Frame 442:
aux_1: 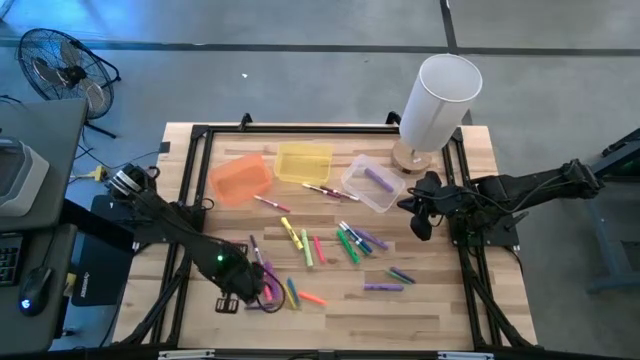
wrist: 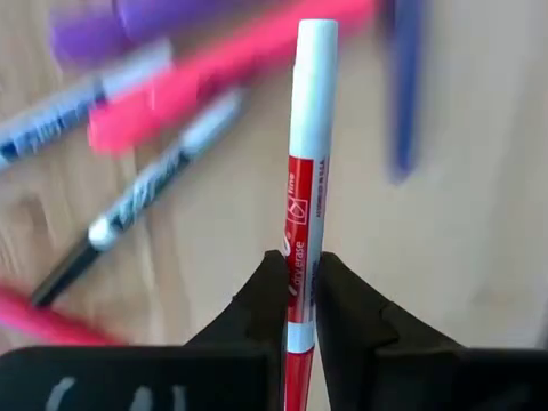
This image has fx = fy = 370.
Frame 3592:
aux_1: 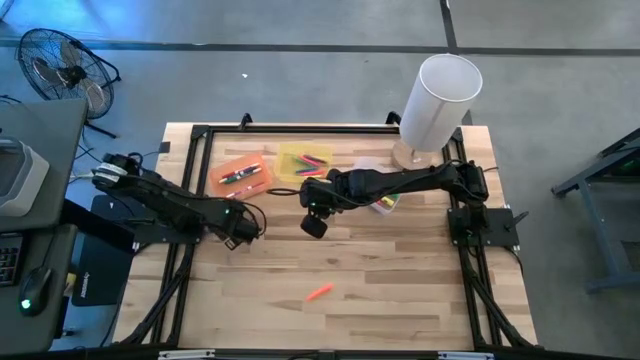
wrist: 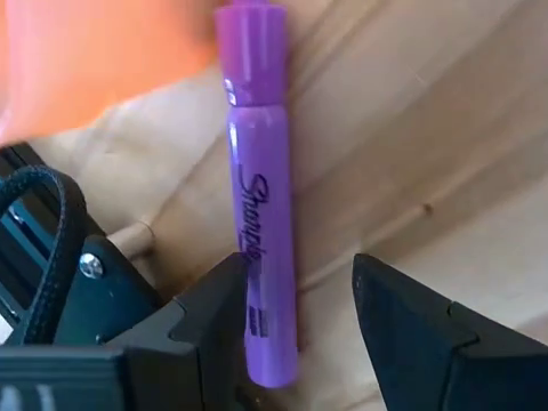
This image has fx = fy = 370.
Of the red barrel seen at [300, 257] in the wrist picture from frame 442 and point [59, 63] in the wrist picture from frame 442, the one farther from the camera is point [59, 63] in the wrist picture from frame 442.
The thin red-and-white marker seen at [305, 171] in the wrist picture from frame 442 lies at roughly 84 mm from the camera.
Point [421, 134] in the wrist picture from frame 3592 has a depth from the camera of 96 mm.
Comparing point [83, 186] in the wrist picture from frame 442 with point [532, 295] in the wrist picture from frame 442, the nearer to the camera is point [83, 186] in the wrist picture from frame 442.
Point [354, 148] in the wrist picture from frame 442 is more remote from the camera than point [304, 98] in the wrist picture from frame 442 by 93 mm.
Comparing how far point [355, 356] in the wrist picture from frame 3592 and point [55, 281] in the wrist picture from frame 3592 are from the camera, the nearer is point [55, 281] in the wrist picture from frame 3592.
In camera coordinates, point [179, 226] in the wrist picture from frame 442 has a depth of 176 mm.
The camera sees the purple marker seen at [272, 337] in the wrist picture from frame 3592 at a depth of 117 mm.
